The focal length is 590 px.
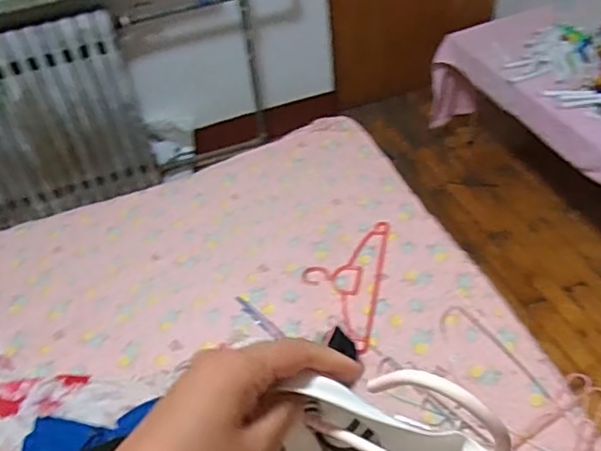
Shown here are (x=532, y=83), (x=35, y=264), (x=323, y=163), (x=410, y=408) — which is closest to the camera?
(x=410, y=408)

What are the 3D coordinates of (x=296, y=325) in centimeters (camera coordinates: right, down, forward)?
(-0.9, 24.3, 143.3)

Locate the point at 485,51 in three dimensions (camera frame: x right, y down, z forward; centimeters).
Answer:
(75.6, -71.0, 241.0)

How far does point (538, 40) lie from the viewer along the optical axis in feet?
7.742

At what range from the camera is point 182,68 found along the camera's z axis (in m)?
2.437

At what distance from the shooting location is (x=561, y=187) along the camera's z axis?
8.779 feet

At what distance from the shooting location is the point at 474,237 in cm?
240.4

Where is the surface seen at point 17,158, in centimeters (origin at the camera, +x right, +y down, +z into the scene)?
(-115.3, -27.4, 240.0)

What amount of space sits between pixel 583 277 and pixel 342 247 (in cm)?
114.7

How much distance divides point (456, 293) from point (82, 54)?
1625 mm

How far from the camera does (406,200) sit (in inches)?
68.58

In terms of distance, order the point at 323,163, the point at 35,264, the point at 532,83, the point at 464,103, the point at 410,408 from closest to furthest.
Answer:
the point at 410,408 → the point at 35,264 → the point at 323,163 → the point at 532,83 → the point at 464,103

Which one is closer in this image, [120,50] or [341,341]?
[341,341]

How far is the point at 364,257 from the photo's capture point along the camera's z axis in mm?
1604

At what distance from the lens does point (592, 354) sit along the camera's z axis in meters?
1.987

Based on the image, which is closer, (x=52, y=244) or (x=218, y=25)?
(x=52, y=244)

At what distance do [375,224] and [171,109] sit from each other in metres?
1.246

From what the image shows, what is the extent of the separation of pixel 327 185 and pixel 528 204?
1285 mm

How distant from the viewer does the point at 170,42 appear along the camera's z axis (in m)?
2.346

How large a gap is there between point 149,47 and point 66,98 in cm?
38.1

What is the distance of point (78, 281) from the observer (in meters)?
1.627

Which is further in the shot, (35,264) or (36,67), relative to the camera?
(36,67)

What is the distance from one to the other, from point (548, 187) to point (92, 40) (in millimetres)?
2043
